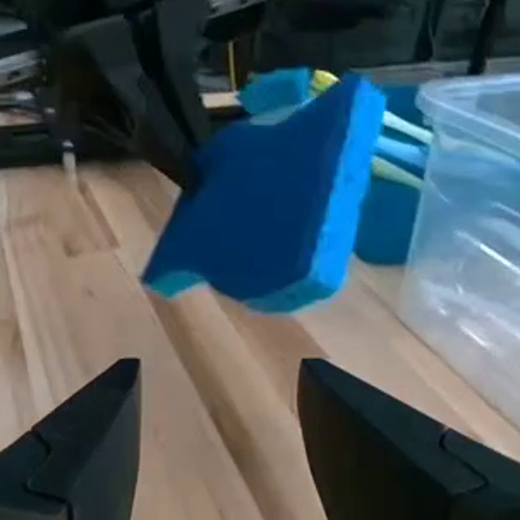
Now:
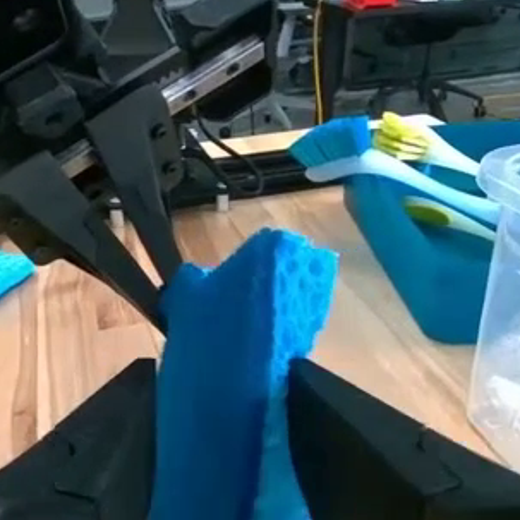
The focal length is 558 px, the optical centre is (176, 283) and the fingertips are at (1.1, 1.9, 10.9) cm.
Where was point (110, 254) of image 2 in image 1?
[157, 109]
